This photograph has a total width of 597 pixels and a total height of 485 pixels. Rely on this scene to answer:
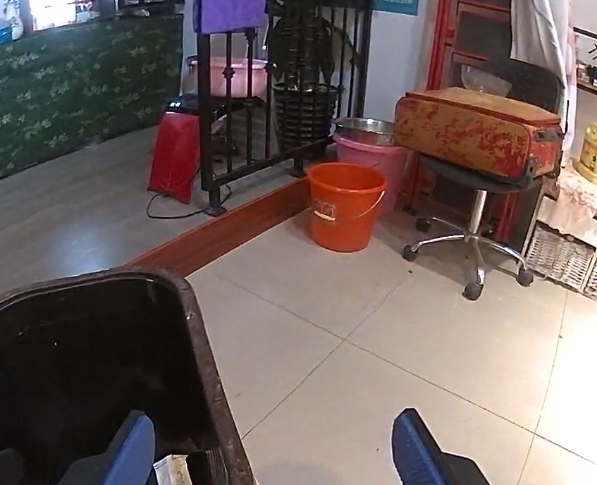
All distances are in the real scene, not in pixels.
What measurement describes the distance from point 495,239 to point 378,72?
0.96 meters

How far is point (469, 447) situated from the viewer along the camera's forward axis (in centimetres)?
85.3

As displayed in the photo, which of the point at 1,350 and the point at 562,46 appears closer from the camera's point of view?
the point at 1,350

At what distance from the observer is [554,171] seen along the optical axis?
4.204 feet

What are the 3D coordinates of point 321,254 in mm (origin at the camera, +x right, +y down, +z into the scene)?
(80, 43, 1543)

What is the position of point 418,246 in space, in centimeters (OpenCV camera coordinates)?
(43.4, 0.6, 154.2)

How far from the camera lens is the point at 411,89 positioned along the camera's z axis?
1.92 metres

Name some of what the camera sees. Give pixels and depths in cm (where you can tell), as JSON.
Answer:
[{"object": "black railing", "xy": [244, 134]}, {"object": "orange bucket", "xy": [344, 205], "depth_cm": 147.5}, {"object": "red case", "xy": [477, 134], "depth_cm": 117.7}, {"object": "bin", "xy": [202, 388], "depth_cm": 24.4}]

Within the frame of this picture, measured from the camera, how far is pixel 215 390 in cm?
24.1

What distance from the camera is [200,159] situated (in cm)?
137.1

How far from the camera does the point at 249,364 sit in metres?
1.05

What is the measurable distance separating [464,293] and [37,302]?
131.6cm

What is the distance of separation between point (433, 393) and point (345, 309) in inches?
15.26

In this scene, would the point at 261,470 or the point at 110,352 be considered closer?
the point at 110,352

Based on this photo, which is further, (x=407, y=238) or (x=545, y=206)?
(x=407, y=238)

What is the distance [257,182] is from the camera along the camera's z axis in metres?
1.73

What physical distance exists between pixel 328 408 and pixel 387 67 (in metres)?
1.63

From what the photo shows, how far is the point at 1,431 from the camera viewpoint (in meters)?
0.28
